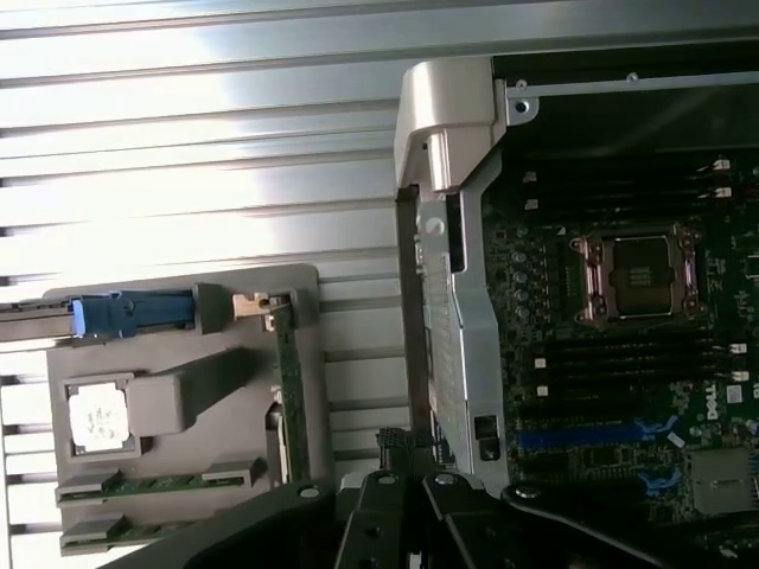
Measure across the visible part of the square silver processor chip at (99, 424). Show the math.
Physical span ≈ 5.0 cm
Edges: (94, 384), (103, 450)
Apparent span = √((103 − 94)² + (450 − 384)²) = 67 px
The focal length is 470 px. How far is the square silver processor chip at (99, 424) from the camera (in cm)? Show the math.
Depth = focal length × physical span / apparent span = 470 × 5.0 / 67 = 35.1 cm
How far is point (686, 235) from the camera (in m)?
0.352
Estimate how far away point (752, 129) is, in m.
0.310
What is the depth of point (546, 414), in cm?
35.0
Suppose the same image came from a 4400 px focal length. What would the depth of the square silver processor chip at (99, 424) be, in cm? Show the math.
Depth = focal length × physical span / apparent span = 4400 × 5.0 / 67 = 328.4 cm
